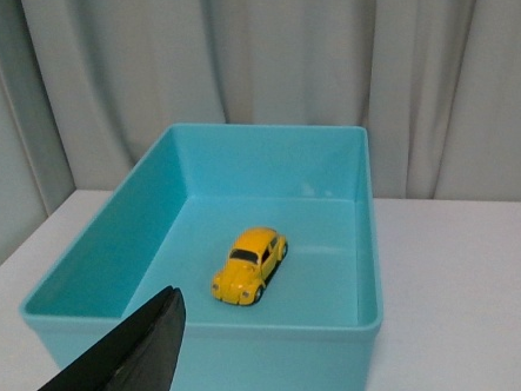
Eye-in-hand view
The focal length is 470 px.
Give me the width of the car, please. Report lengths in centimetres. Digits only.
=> 5
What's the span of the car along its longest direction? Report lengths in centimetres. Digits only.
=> 8
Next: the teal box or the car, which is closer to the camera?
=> car
